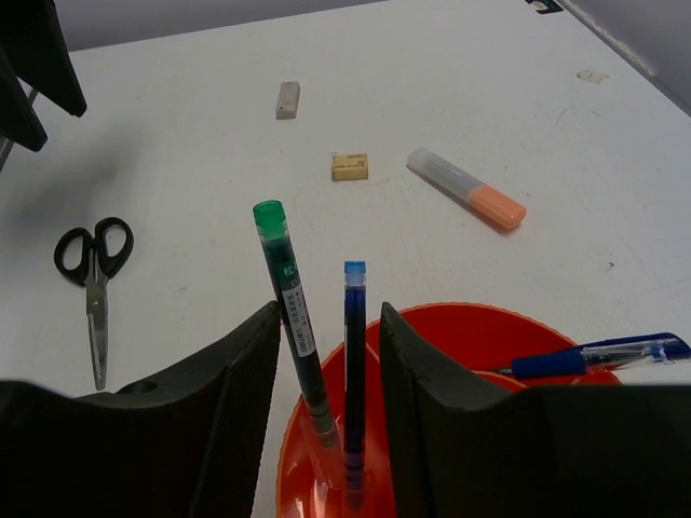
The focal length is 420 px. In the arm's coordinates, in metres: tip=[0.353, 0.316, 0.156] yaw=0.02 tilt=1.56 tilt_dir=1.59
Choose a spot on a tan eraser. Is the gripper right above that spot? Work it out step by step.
Tan eraser: at (349, 167)
Going straight down, the gripper lands at: (339, 380)
Error right in the image ≈ 0.002 m
Error up in the image ≈ 0.231 m
Image right, in the arm's axes = (cos(yaw), sin(yaw)) = (cos(0.02), sin(0.02)) = (1.000, 0.020)
Image up, in the arm's axes = (-sin(yaw), cos(yaw)) = (-0.020, 1.000)
Move = error right · image right + error up · image up = 0.002 · (1.000, 0.020) + 0.231 · (-0.020, 1.000) = (-0.003, 0.231) m
New position = tip + move = (0.353, 0.316) + (-0.003, 0.231) = (0.350, 0.547) m
Length of the move = √((-0.003)² + 0.231²) = 0.231 m
Lined up (within 0.02 m)? 0.231 ≥ 0.02, so no
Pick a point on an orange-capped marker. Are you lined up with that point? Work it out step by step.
Orange-capped marker: at (461, 186)
Going straight down, the gripper lands at: (339, 380)
Error right in the image ≈ 0.097 m
Error up in the image ≈ 0.197 m
Image right, in the arm's axes = (cos(yaw), sin(yaw)) = (cos(0.02), sin(0.02)) = (1.000, 0.020)
Image up, in the arm's axes = (-sin(yaw), cos(yaw)) = (-0.020, 1.000)
Move = error right · image right + error up · image up = 0.097 · (1.000, 0.020) + 0.197 · (-0.020, 1.000) = (0.093, 0.199) m
New position = tip + move = (0.353, 0.316) + (0.093, 0.199) = (0.446, 0.515) m
Length of the move = √(0.093² + 0.199²) = 0.220 m
Lined up (within 0.02 m)? 0.220 ≥ 0.02, so no
